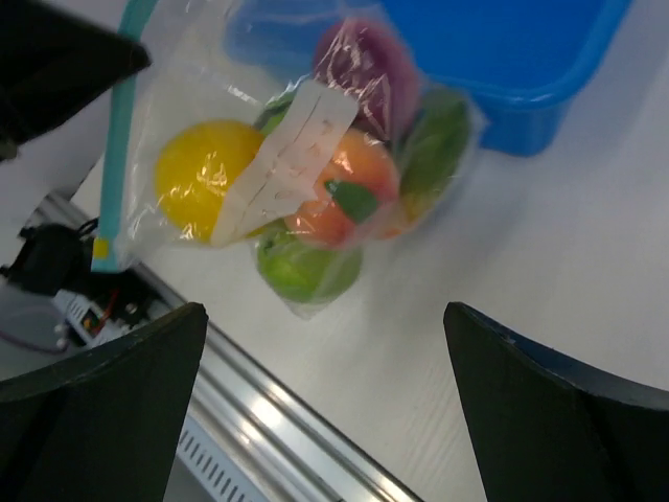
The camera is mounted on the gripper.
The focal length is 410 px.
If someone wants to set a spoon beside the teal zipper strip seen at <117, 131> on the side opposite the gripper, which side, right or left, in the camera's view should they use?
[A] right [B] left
B
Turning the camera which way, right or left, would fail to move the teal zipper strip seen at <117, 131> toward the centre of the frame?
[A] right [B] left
A
